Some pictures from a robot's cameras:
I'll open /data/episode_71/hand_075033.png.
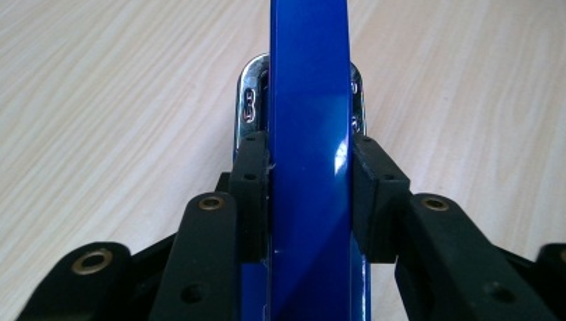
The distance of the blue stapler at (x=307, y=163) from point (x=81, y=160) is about 167mm.
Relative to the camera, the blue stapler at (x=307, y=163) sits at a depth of 91mm.
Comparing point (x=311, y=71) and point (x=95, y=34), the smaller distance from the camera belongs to point (x=311, y=71).
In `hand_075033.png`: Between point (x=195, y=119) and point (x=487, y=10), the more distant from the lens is point (x=487, y=10).
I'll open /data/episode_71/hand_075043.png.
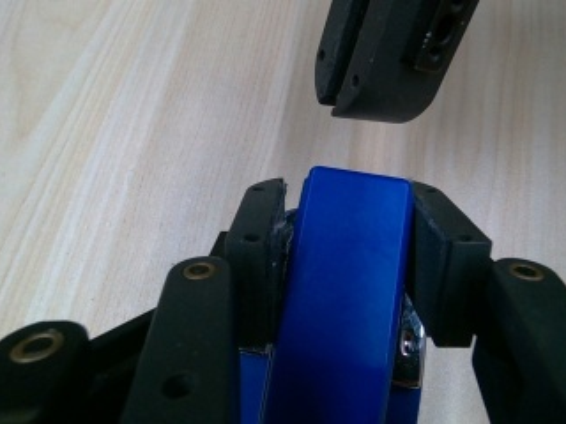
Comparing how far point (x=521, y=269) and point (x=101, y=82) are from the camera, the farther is point (x=101, y=82).
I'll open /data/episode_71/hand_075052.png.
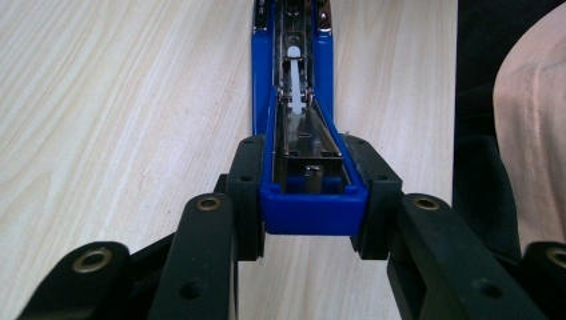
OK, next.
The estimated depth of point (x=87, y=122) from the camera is 191mm.
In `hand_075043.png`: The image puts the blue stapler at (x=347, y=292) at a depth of 69mm.
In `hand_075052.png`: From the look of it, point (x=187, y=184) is 174mm from the camera.
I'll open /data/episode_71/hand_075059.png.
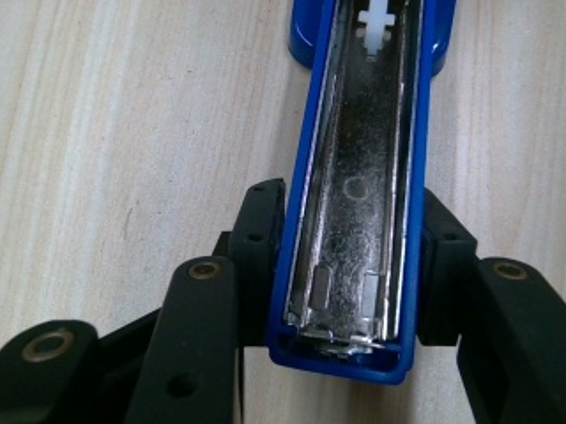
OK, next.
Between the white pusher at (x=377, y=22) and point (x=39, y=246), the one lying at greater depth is point (x=39, y=246).
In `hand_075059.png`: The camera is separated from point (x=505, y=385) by 59mm.
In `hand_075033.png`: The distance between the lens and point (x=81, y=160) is 190mm.
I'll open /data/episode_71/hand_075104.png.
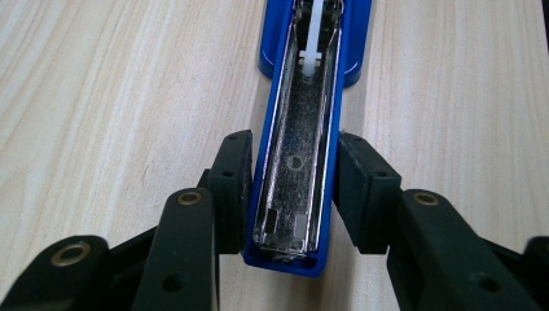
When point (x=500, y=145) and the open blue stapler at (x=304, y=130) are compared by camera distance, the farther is point (x=500, y=145).
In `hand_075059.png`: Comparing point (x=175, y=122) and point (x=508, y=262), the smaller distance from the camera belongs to point (x=508, y=262).
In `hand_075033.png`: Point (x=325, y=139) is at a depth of 92mm.
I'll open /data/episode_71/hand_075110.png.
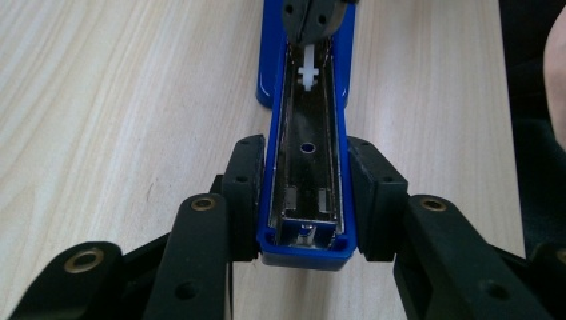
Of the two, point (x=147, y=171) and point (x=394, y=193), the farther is point (x=147, y=171).
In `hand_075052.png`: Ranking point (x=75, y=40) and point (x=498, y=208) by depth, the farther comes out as point (x=75, y=40).
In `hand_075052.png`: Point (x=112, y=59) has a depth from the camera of 209mm.
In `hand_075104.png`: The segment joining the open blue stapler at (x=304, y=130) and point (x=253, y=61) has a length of 69mm.
